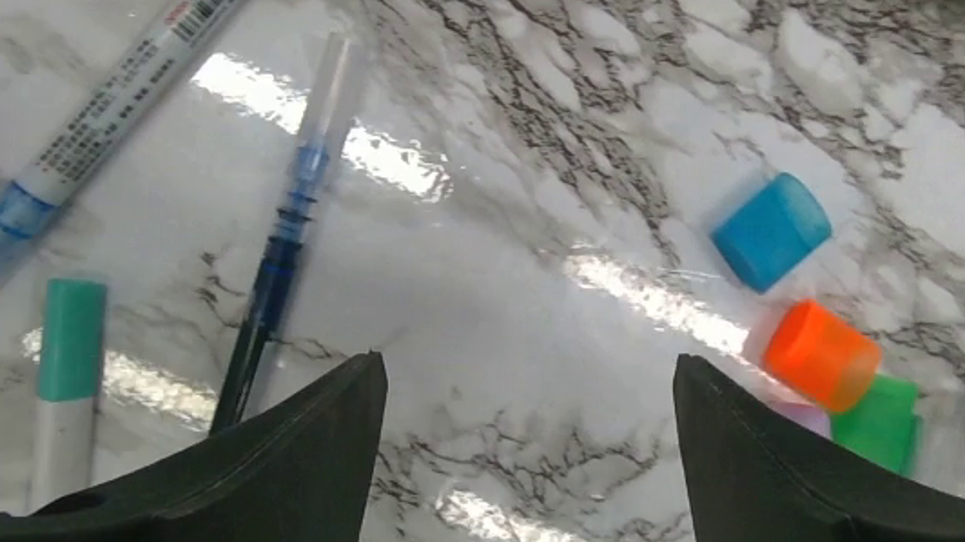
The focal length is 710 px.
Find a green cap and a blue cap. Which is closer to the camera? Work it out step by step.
Green cap: pixel (73, 314), depth ≈ 17.9 cm
Blue cap: pixel (779, 227), depth ≈ 22.0 cm
Depths: 17.9 < 22.0
Answer: green cap
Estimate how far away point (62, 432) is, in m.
0.183
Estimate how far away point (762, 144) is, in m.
0.232
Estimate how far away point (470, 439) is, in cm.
21.4
